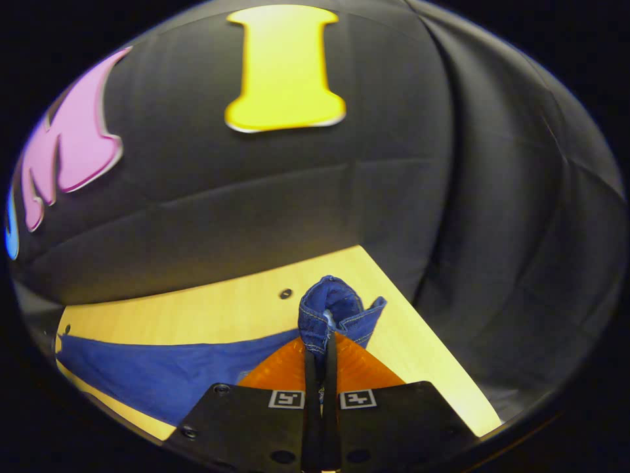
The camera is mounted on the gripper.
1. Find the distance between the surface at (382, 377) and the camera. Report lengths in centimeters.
7.5 cm
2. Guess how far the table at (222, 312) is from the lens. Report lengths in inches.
15.2 in
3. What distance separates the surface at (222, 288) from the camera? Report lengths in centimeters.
44.3 cm
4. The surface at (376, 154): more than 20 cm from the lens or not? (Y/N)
Y
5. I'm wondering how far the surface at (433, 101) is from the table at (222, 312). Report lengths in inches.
26.0 in
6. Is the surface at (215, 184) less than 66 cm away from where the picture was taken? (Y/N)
Y
